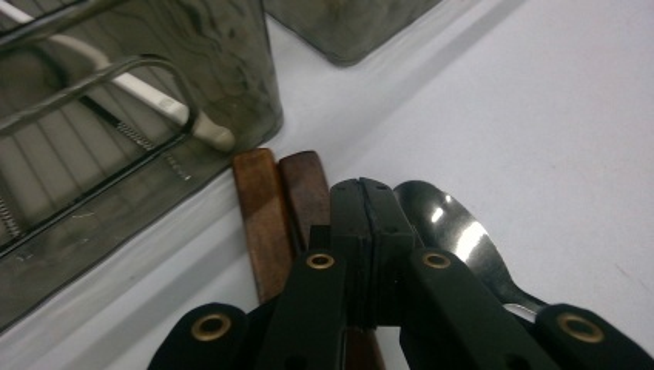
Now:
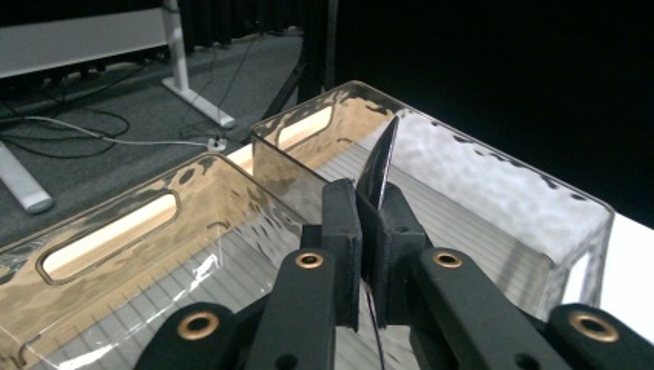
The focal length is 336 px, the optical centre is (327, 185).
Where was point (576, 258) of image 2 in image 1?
out of view
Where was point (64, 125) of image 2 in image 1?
out of view
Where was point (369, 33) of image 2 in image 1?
out of view
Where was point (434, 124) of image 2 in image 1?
out of view
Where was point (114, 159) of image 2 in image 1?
out of view
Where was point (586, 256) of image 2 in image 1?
out of view
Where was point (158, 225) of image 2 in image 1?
out of view
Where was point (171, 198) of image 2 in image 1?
out of view
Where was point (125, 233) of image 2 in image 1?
out of view
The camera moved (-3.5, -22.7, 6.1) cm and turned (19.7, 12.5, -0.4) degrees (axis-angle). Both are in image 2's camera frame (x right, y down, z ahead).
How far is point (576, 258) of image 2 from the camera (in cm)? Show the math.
Match in image 1: out of view, so can't triangulate
Depth ≈ 27.0 cm
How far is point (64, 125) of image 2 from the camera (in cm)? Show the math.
Match in image 1: out of view, so can't triangulate
Depth ≈ 138.9 cm
